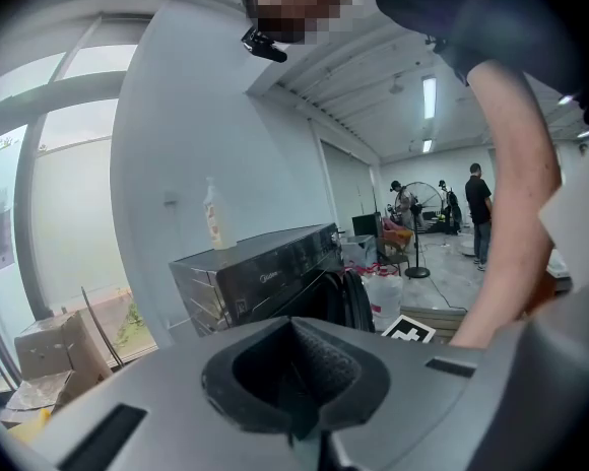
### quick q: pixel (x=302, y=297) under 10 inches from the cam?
no

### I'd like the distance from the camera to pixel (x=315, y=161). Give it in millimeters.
2290 millimeters

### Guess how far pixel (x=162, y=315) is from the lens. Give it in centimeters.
72.6 centimeters

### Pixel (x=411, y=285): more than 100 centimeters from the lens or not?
yes

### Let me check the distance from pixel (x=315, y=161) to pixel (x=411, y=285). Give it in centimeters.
242.1 centimeters

